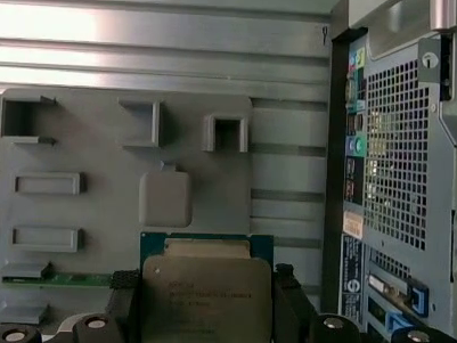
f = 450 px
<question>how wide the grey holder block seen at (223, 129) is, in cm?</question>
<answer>3.5cm</answer>
